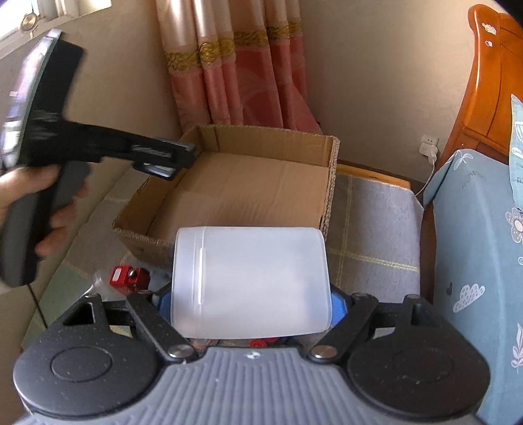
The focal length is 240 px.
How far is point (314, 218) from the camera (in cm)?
33.4
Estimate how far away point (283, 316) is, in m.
0.103
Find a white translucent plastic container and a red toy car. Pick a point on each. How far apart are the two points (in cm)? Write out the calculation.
White translucent plastic container: pixel (250, 281), depth ≈ 10.7 cm
Red toy car: pixel (129, 278), depth ≈ 26.4 cm
Difference in the image plane ≈ 15.4 cm
Depth difference = 26.4 - 10.7 = 15.7 cm
Total distance = √(difference in the image plane² + depth difference²) = √(15.4² + 15.7²) = 22.0 cm
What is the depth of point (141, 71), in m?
0.419
